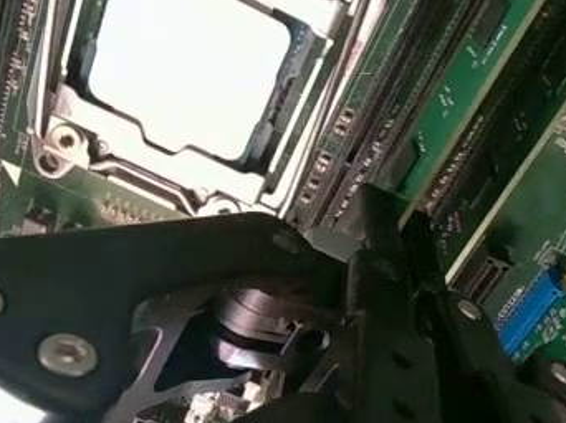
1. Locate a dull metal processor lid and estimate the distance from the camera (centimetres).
187,53, 16.5 centimeters
